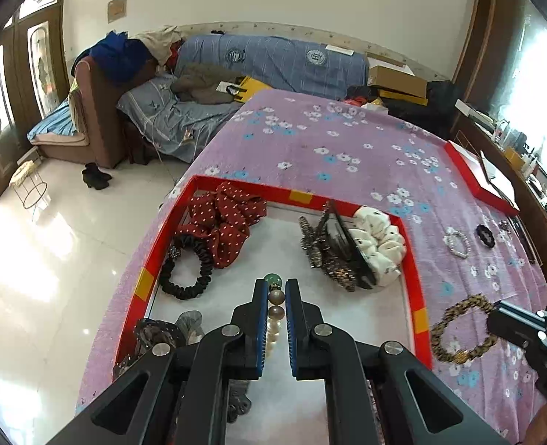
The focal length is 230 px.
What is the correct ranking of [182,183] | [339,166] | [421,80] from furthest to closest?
[421,80], [339,166], [182,183]

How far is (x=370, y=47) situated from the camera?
121.0cm

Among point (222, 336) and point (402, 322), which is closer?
point (222, 336)

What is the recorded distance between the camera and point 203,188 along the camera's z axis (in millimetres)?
255

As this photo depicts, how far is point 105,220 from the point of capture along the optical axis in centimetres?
114.0

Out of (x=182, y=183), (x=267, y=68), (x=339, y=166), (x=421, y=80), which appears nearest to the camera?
(x=182, y=183)

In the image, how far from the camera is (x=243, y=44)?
1.25 m

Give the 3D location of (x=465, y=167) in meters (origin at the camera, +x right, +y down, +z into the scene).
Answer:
(0.519, -0.153, 0.435)

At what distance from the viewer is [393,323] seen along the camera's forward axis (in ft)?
0.63

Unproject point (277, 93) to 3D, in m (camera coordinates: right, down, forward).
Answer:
(0.011, -0.361, 0.558)

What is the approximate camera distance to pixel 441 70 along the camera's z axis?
1117 millimetres

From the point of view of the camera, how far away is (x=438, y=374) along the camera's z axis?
15.3cm

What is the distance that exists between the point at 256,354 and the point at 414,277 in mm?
213

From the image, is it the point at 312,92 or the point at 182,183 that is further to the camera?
the point at 312,92

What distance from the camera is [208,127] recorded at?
1134 millimetres

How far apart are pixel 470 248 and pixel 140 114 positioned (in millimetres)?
1645

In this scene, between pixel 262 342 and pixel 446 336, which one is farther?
pixel 446 336

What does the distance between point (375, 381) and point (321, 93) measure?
1595 mm

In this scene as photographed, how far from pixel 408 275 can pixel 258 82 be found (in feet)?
4.86

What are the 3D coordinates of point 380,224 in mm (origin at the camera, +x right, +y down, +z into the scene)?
(119, 2, 232)

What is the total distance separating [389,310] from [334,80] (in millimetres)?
1524

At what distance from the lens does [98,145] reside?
121.2 cm

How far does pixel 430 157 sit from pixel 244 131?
464 mm
